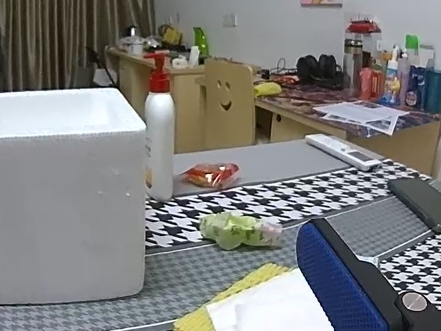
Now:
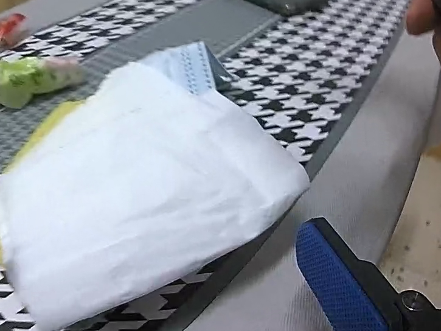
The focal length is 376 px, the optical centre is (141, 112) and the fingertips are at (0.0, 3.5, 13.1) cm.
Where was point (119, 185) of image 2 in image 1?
out of view
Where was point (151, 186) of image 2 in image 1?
out of view
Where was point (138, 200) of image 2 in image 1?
out of view
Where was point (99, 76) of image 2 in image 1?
[290, 246]
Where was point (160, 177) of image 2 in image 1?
out of view
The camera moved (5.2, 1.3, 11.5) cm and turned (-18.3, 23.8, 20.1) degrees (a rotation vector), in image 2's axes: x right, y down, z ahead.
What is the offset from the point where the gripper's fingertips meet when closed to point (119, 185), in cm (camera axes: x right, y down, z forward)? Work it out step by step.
In image 1: out of view, so can't triangulate
Estimated depth ~ 13.0 cm
Right of the camera = (x - centre x) * depth / focal length = (119 - 141) * 13.0 / 376 = -0.8 cm
Down from the camera = (y - centre y) * depth / focal length = (185 - 112) * 13.0 / 376 = 2.5 cm
From the fingertips = (right, down, depth) - fingertips = (-0.8, 2.5, 13.0) - (0.0, 3.5, 13.1) = (-0.8, -1.0, -0.1) cm
Between the fingers? yes
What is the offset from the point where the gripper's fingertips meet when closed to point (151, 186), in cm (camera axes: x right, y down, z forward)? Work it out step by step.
In image 1: out of view, so can't triangulate
Estimated depth ~ 12.8 cm
Right of the camera = (x - centre x) * depth / focal length = (151 - 141) * 12.8 / 376 = 0.3 cm
Down from the camera = (y - centre y) * depth / focal length = (186 - 112) * 12.8 / 376 = 2.5 cm
From the fingertips = (right, down, depth) - fingertips = (0.3, 2.5, 12.8) - (0.0, 3.5, 13.1) = (0.3, -1.0, -0.3) cm
Between the fingers? yes
